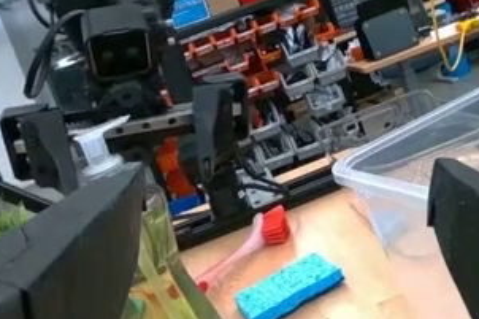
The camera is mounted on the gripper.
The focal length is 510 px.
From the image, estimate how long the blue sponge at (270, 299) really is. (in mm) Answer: Around 104 mm
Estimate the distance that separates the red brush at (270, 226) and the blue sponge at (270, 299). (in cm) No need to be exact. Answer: Around 17 cm
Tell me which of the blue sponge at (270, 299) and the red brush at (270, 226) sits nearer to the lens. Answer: The blue sponge
